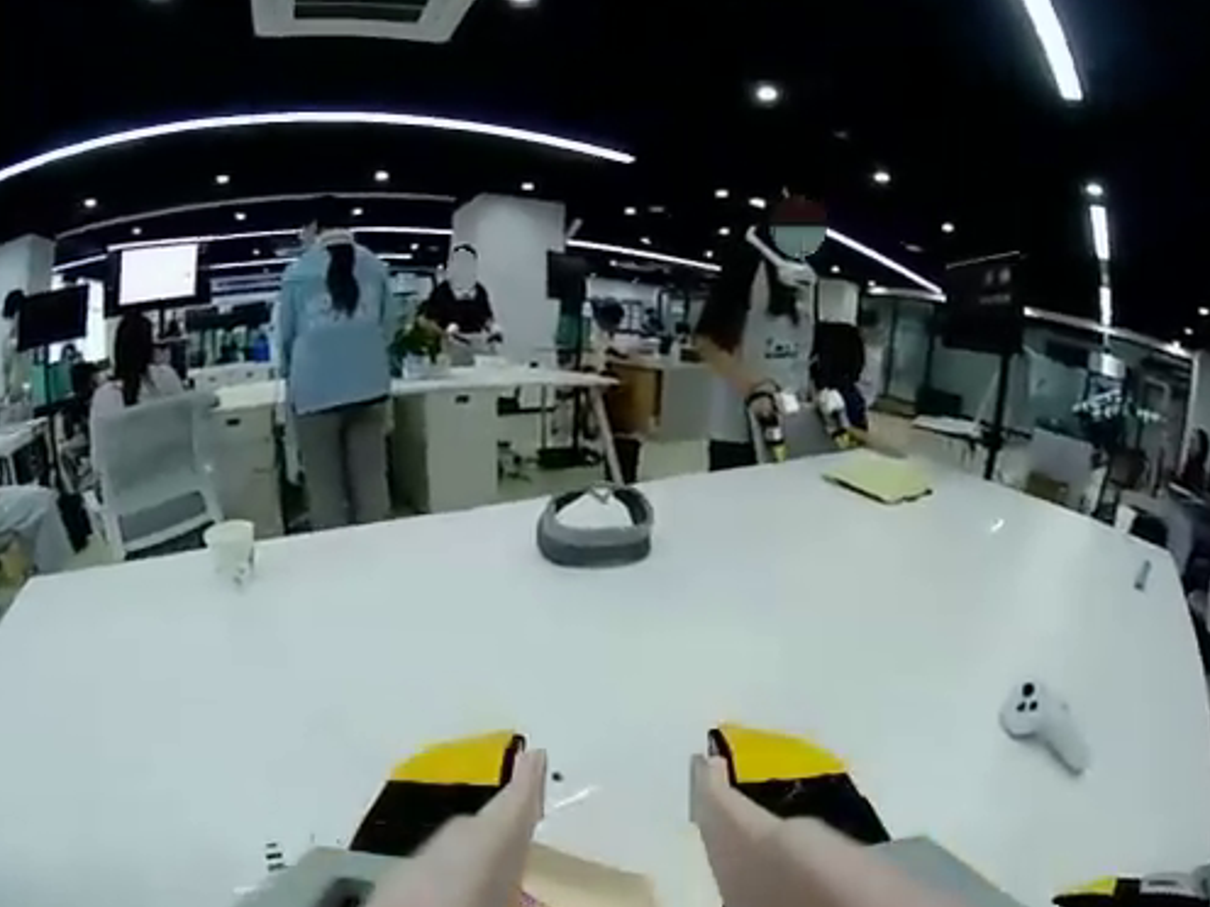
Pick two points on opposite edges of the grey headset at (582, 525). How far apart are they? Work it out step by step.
Real size ≈ 16.0 cm
Opposite edges: (537, 525), (652, 525)
Apparent size = 652 − 537 = 115 px
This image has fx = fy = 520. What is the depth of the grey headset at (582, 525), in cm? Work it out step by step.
Depth = focal length × real size ÷ apparent size = 520 × 16.0 ÷ 115 = 72.3 cm
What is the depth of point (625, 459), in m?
3.880
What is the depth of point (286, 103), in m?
2.071
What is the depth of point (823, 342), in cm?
150.6
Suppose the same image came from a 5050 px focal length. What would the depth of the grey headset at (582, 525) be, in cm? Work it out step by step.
Depth = focal length × real size ÷ apparent size = 5050 × 16.0 ÷ 115 = 702.6 cm
